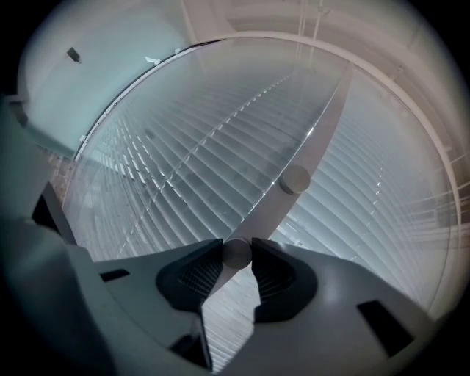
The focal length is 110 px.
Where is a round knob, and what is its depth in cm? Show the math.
Position in the image: (295, 179)
Endpoints: (285, 170), (305, 190)
Size in the image = √((305 - 285)² + (190 - 170)²) = 28 px
True size ≈ 2.8 cm
Depth = focal length · true size / size in the image = 110 · 2.8 / 28 = 11.0 cm
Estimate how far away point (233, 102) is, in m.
0.23
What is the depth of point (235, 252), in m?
0.10
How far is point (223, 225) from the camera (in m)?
0.15
